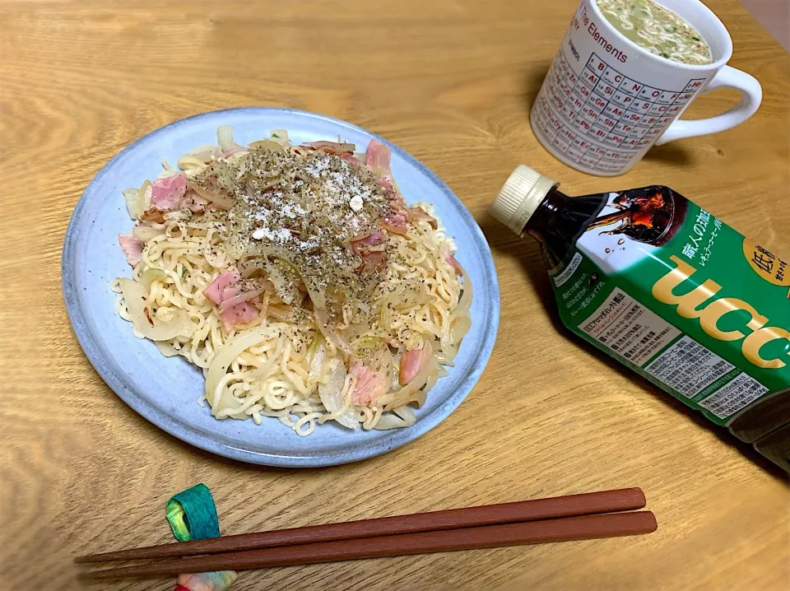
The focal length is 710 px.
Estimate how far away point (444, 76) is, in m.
0.482
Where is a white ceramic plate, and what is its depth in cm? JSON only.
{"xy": [184, 380], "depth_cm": 30.0}
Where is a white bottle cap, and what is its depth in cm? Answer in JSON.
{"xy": [520, 197], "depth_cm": 34.7}
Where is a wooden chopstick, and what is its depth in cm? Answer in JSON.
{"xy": [401, 544], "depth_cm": 28.9}
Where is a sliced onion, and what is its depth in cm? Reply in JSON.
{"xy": [231, 356], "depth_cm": 30.2}
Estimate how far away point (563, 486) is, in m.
0.336
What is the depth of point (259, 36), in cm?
45.9
